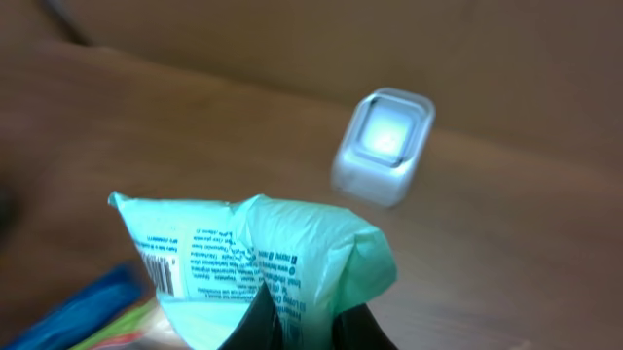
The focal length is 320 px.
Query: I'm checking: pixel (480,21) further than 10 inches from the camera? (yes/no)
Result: yes
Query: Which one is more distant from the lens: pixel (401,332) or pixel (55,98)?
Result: pixel (55,98)
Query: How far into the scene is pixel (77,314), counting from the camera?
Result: 13.7 inches
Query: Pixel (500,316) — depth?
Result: 13.2 inches
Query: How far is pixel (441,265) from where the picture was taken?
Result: 14.6 inches
